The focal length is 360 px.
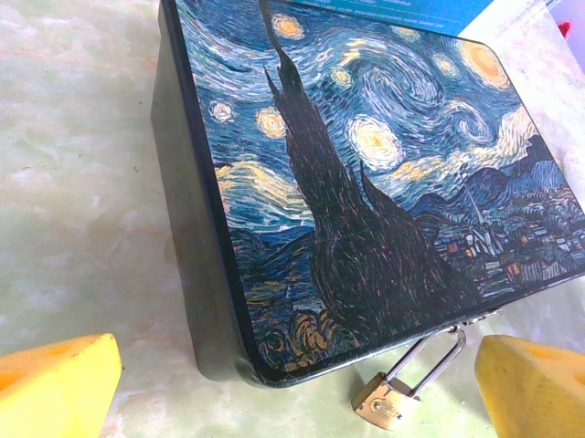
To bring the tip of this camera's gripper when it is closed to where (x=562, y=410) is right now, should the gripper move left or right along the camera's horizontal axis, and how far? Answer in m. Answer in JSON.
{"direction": "right", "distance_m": 0.049}

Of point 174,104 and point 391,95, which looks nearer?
point 174,104

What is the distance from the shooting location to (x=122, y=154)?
0.683 feet

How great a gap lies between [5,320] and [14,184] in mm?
67

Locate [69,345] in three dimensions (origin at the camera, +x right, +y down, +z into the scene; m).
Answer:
(-0.052, 0.030, 0.083)

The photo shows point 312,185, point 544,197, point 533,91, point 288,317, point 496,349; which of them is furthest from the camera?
point 533,91

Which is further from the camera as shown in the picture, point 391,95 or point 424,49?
point 424,49

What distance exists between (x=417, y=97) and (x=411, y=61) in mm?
28

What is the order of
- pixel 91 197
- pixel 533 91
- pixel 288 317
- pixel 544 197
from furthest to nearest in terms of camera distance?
pixel 533 91, pixel 544 197, pixel 91 197, pixel 288 317

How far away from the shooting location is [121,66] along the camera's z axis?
0.230 meters

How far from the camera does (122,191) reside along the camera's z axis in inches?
7.89

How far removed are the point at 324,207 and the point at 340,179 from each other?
17mm

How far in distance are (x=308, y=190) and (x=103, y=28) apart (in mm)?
195

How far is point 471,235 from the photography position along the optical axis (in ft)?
0.582

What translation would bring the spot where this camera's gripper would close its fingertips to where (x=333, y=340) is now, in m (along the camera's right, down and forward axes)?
(0.013, 0.013, 0.030)

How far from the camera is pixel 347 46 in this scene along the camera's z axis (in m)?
0.194

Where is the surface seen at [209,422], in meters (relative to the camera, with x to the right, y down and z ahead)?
(-0.041, 0.101, 0.175)

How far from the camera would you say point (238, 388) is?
18.6cm

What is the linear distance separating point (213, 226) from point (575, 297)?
373mm

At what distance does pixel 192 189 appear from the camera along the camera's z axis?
136 mm

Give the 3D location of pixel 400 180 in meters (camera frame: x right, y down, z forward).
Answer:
(0.052, -0.018, 0.171)

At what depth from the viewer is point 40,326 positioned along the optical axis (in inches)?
6.38

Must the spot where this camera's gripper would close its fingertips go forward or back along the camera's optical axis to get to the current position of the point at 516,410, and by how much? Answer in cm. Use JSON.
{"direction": "back", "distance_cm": 1.7}

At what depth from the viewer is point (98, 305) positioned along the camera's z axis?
0.175m

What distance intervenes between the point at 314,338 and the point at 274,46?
0.133 metres

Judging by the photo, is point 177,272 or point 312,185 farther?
point 177,272

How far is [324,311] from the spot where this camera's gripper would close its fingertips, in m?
0.034
